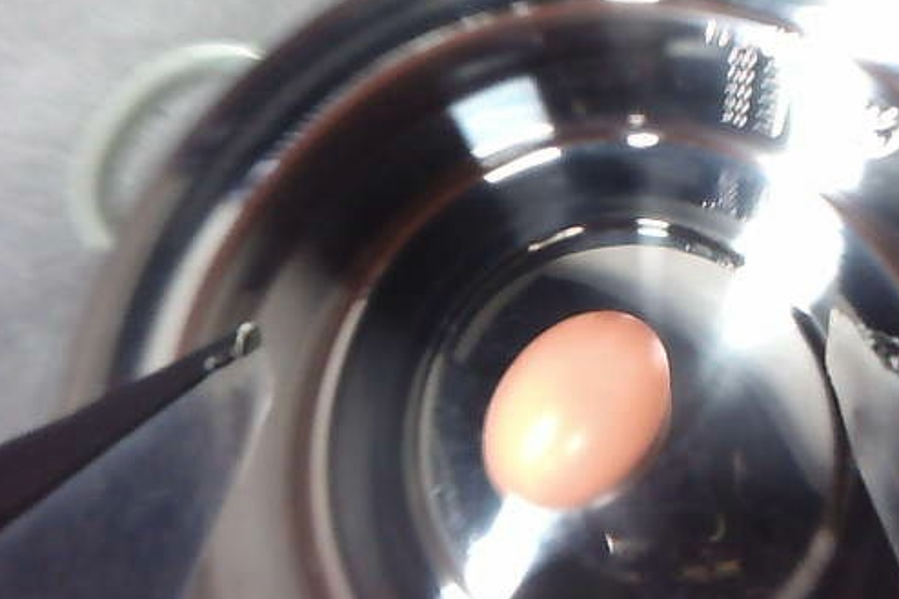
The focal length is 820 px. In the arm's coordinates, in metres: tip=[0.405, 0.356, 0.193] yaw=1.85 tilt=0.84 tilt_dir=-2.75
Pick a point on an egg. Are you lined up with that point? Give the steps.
Egg: at (577, 408)
Spot straight below the gripper: (590, 437)
Offset right in the picture ~ -0.003 m
Offset up in the picture ~ 0.007 m
Picture right, in the arm's axes = (cos(yaw), sin(yaw)) = (cos(1.85), sin(1.85)) = (-0.276, 0.961)
Picture up, in the arm's axes = (-sin(yaw), cos(yaw)) = (-0.961, -0.276)
Move = offset right * picture right + offset up * picture up = -0.003 * (-0.276, 0.961) + 0.007 * (-0.961, -0.276) = (-0.006, -0.005) m
New position = tip + move = (0.405, 0.356) + (-0.006, -0.005) = (0.399, 0.351) m
Length of the move = sqrt((-0.006)**2 + (-0.005)**2) = 0.008 m
Lined up (within 0.02 m)? 0.008 < 0.02, so yes
